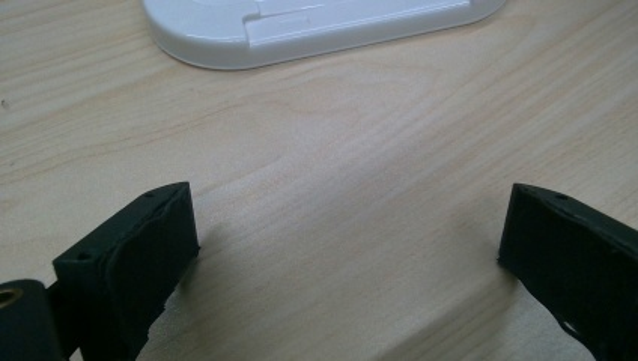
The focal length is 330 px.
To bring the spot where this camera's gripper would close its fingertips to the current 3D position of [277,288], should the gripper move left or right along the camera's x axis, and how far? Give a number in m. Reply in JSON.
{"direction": "left", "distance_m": 0.022}

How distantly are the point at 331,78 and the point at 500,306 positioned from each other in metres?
0.097

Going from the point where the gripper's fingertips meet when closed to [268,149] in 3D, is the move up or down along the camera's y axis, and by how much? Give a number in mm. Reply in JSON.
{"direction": "up", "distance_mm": 18}

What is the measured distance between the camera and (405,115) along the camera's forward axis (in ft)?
0.399

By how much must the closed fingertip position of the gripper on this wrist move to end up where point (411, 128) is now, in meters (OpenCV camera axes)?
(0.024, -0.026, 0.005)

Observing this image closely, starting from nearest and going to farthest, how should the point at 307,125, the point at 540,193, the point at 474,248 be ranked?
the point at 540,193 < the point at 474,248 < the point at 307,125

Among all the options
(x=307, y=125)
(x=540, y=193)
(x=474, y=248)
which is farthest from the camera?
(x=307, y=125)

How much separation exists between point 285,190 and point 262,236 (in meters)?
0.017

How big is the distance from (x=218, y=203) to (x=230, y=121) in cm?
3.3

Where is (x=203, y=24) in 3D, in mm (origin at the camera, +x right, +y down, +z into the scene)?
(-45, -60, 126)

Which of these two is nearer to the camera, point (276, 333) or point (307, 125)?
point (276, 333)

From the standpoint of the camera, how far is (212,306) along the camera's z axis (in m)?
0.092

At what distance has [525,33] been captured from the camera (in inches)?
5.55

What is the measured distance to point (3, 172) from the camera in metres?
0.112

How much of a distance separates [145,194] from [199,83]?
6.6 centimetres

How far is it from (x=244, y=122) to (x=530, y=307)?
10.8 cm

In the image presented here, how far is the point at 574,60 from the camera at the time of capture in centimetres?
13.4

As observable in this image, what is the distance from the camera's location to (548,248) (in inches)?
2.86

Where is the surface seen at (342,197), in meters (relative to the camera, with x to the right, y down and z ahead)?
(0.008, 0.006, 0.107)

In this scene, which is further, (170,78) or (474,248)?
(170,78)

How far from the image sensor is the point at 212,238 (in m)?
0.101

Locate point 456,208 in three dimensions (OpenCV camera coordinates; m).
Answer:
(0.044, 0.009, 0.105)

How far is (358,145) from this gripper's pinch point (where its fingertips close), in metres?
0.021

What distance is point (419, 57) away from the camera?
13.4cm

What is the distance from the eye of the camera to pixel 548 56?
0.443ft

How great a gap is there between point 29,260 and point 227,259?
0.198 ft

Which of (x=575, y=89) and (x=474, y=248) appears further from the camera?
(x=575, y=89)
